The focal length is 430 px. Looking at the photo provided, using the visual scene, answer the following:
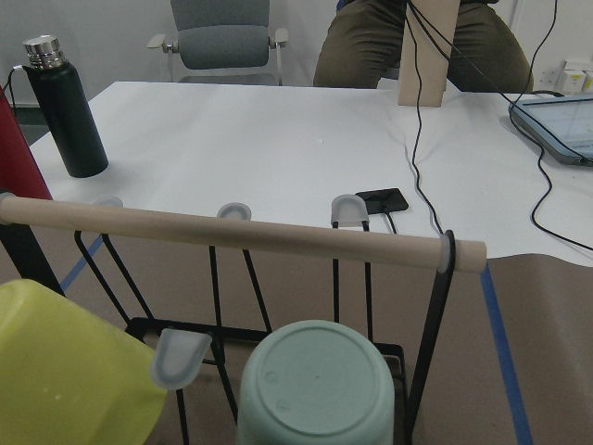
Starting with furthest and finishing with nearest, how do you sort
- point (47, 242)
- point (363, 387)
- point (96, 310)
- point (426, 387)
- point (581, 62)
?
point (581, 62) → point (47, 242) → point (96, 310) → point (426, 387) → point (363, 387)

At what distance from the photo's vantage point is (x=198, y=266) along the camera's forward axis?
0.433 metres

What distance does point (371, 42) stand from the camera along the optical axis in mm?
1143

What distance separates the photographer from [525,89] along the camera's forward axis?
103.0 centimetres

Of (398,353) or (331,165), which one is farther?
(331,165)

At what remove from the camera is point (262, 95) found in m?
1.029

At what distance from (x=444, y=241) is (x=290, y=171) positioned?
59.0 centimetres

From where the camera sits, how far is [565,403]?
0.310 m

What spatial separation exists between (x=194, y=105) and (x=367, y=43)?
0.491 m

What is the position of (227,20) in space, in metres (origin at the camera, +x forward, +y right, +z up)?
(1.936, -0.311, 0.916)

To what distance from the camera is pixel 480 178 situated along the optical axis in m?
0.729

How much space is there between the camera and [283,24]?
2115 mm

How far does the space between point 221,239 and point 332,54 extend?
1.042m

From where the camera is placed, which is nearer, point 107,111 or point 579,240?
point 579,240

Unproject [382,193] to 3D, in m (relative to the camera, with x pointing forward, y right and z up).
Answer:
(0.686, 0.137, 0.050)

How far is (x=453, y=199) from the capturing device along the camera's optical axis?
0.685 m

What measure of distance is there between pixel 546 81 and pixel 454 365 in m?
2.277

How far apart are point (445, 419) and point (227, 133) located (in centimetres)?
71.3

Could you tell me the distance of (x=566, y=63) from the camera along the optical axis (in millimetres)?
2070

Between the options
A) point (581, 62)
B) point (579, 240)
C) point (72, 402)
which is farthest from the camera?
point (581, 62)

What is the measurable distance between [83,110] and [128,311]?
464 millimetres

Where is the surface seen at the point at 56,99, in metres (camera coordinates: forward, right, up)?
(0.675, -0.377, 0.196)

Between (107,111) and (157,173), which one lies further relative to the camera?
(107,111)
